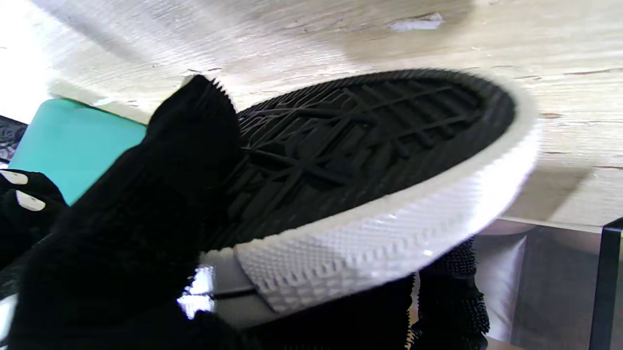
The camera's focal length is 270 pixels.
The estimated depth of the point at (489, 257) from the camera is 0.368 meters.
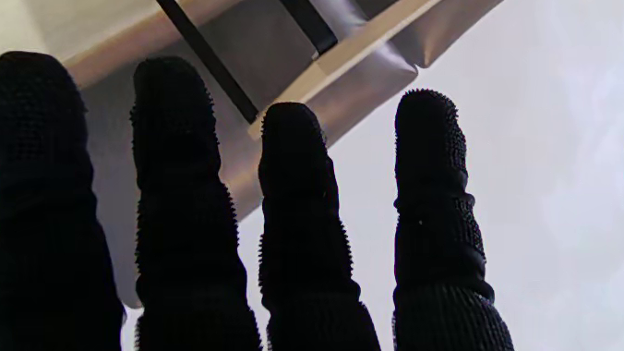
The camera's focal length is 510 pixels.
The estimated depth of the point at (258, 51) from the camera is 0.515 meters.
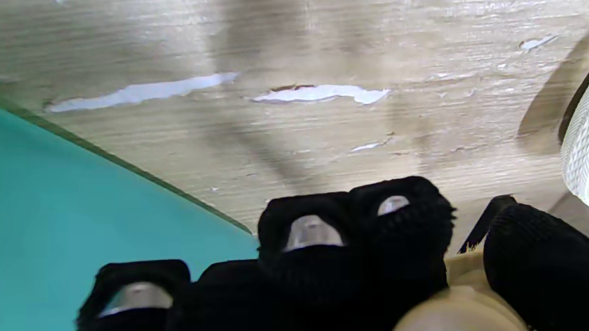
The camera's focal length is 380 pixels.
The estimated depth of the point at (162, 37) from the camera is 0.130 meters.
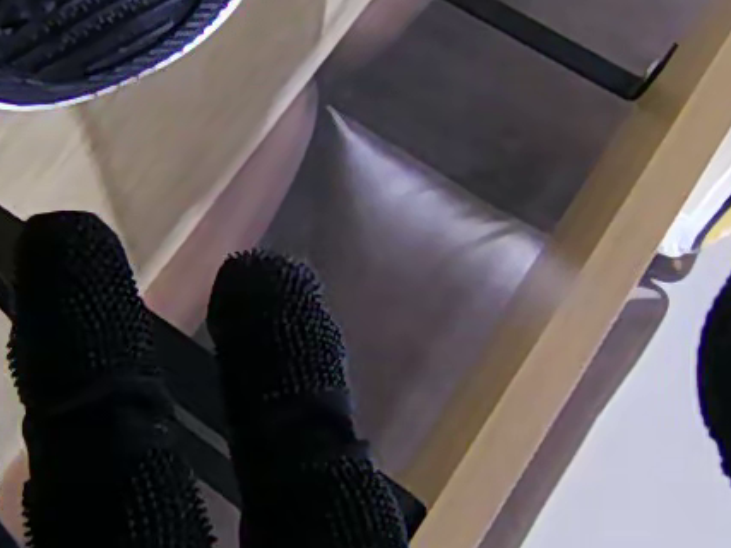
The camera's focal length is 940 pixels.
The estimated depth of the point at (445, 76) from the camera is 0.533 meters.
